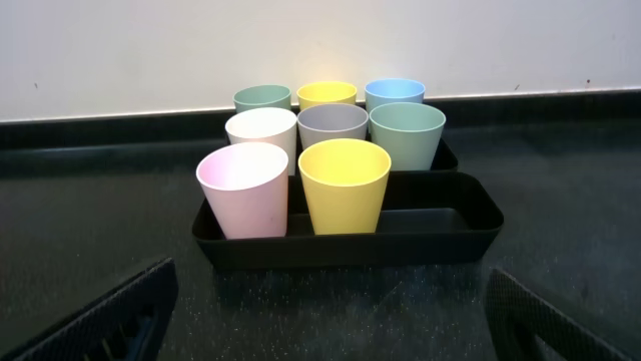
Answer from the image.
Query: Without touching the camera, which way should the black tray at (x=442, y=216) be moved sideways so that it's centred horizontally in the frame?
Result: Left.
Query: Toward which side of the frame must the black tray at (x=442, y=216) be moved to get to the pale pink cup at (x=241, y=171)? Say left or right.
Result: Left.
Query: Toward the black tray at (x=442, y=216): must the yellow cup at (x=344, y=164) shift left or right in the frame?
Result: Right.
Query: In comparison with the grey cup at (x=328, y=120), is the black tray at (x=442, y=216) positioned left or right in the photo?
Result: Right.
